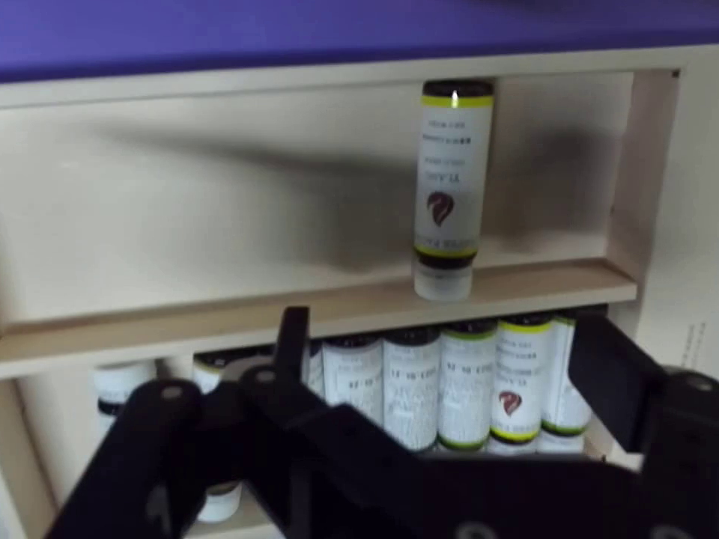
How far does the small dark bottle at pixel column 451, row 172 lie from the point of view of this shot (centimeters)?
18.9 centimeters.
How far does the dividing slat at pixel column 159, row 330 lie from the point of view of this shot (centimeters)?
20.6 centimeters.
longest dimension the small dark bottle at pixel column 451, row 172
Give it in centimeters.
Looks like 8.0 centimeters.
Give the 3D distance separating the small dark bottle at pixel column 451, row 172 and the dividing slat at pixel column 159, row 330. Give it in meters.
approx 0.121 meters
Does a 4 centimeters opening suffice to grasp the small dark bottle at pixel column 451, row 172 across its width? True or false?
True
